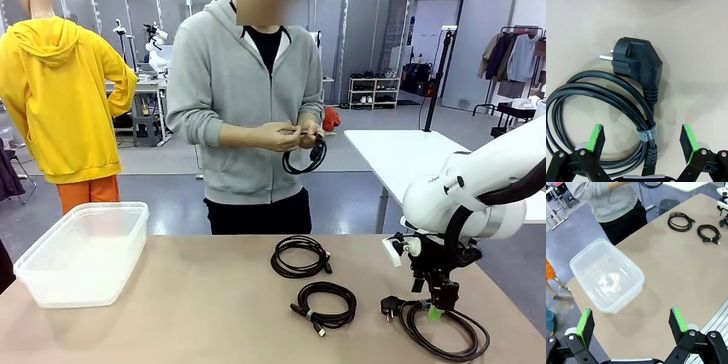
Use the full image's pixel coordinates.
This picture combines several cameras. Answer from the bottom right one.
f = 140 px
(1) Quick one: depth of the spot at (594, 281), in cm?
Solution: Approximately 64.2 cm.
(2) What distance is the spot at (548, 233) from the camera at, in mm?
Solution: Approximately 2769 mm.
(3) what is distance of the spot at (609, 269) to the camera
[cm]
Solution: Approximately 66.7 cm.
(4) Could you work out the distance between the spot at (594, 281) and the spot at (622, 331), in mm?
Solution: Approximately 273 mm.
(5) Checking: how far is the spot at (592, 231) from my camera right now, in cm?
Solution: Approximately 235.6 cm.
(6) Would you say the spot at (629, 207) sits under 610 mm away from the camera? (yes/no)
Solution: No.
